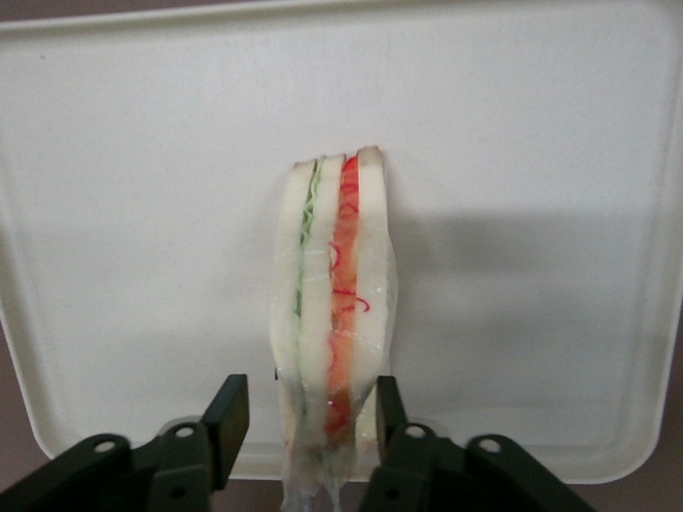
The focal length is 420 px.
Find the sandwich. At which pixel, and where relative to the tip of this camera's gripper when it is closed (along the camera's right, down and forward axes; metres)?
(329, 340), offset (0.006, -0.023, -0.009)

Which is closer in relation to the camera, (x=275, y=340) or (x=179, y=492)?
(x=179, y=492)

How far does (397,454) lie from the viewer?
0.104m

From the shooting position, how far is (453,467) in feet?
0.350

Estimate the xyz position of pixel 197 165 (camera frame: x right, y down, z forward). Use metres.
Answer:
(-0.079, -0.052, 0.222)

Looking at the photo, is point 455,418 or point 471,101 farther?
point 455,418

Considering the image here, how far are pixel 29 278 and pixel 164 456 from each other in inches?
8.17

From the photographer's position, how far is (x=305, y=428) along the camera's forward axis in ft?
0.511

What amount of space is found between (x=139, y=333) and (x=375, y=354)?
0.557 ft

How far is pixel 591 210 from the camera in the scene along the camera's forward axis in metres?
0.213

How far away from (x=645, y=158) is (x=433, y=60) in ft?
0.380

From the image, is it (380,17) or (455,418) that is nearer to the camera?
(380,17)

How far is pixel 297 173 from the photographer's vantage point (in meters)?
0.209

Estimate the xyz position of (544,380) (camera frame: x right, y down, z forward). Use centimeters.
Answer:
(11.7, 6.9, 24.0)

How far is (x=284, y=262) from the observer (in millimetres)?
171

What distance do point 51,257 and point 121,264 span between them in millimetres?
43

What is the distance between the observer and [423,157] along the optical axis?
212 mm

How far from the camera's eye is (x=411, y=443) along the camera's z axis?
110 millimetres
